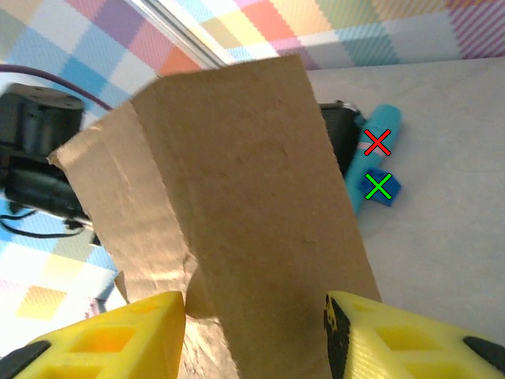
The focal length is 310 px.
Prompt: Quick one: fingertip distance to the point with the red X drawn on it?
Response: 37.1 cm.

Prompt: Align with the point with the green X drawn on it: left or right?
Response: Right.

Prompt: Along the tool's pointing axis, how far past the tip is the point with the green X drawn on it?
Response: 27.4 cm.

